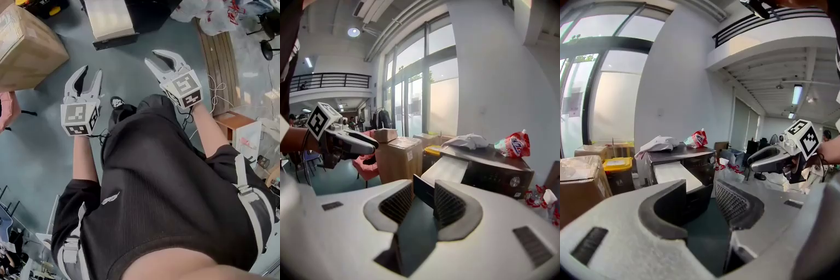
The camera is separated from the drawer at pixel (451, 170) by forty-one centimetres.
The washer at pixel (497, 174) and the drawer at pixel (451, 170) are twenty-seven centimetres apart.
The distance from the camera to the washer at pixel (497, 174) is thirty-two centimetres.
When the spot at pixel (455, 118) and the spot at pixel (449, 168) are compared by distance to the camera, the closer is the spot at pixel (449, 168).
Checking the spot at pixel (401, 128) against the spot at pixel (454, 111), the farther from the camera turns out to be the spot at pixel (401, 128).
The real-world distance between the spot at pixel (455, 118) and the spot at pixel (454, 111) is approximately sixteen centimetres.
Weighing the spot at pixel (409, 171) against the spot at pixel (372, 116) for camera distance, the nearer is the spot at pixel (409, 171).
